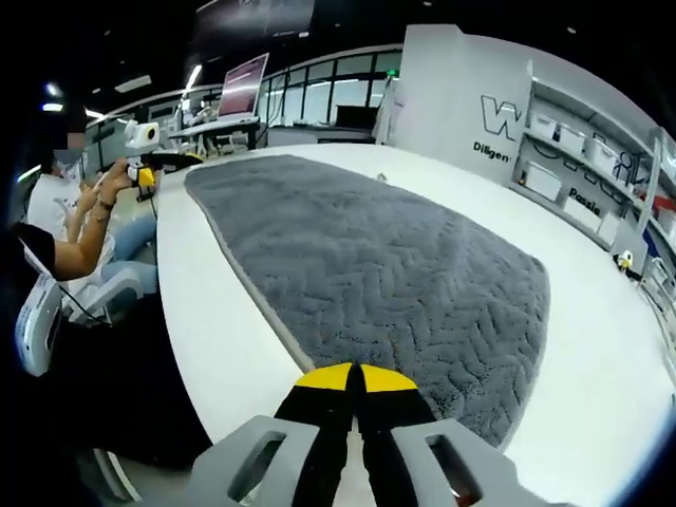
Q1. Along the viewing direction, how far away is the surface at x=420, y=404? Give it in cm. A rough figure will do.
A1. about 7 centimetres

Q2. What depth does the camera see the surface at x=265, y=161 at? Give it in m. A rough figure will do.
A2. about 0.54 metres

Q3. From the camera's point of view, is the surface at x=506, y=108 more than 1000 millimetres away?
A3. yes

